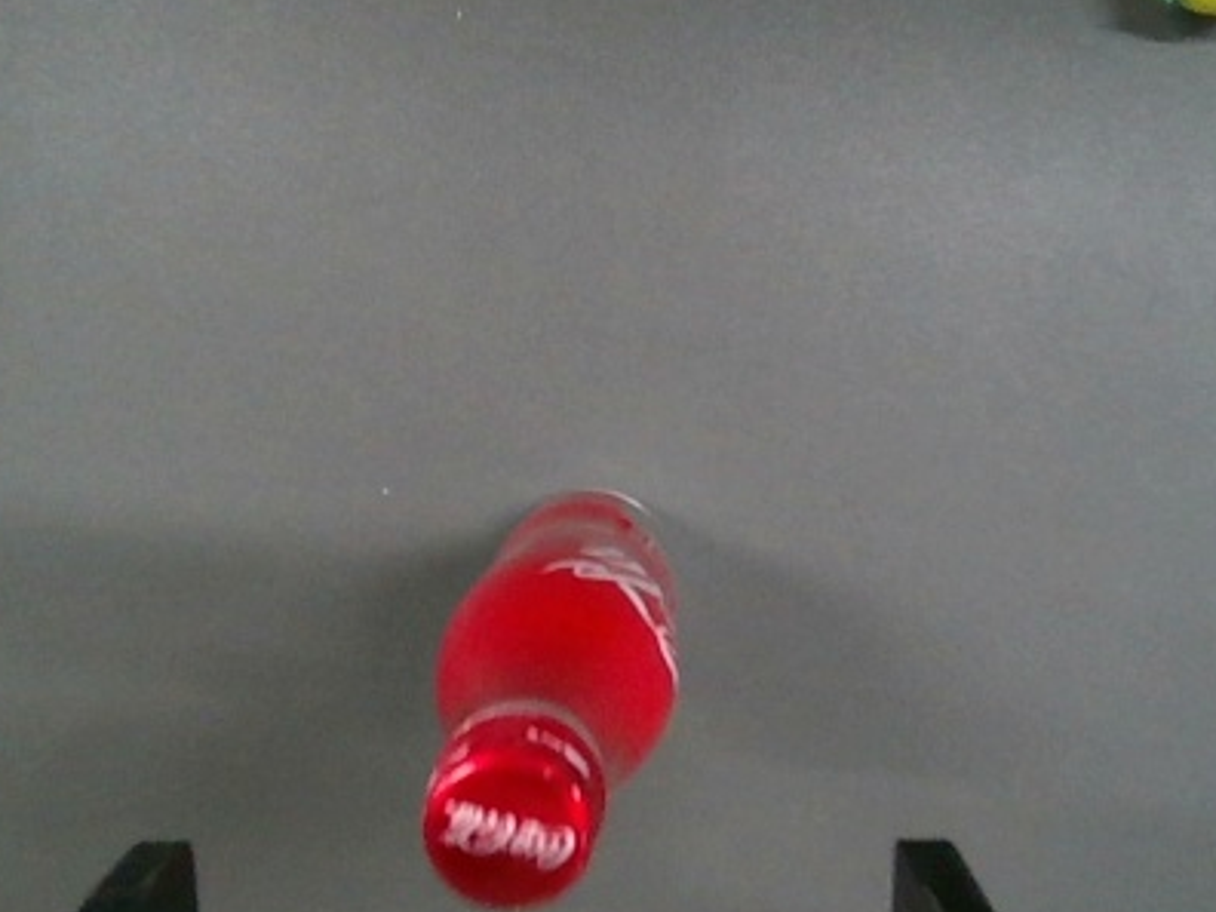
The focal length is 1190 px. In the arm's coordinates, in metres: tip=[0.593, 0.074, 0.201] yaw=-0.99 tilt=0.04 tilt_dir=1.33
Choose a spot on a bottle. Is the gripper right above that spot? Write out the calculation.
Bottle: at (554, 667)
Going straight down, the gripper lands at: (545, 803)
Error right in the picture ≈ -0.002 m
Error up in the picture ≈ 0.010 m
Picture right, in the arm's axes = (cos(yaw), sin(yaw)) = (cos(-0.99), sin(-0.99)) = (0.549, -0.836)
Picture up, in the arm's axes = (-sin(yaw), cos(yaw)) = (0.836, 0.549)
Move = error right * picture right + error up * picture up = -0.002 * (0.549, -0.836) + 0.010 * (0.836, 0.549) = (0.007, 0.007) m
Goal = tip + move = (0.593, 0.074) + (0.007, 0.007) = (0.600, 0.081) m
Distance to move = sqrt(0.007^2 + 0.007^2) = 0.010 m
Lined up (within 0.02 m)? 0.010 < 0.02, so yes
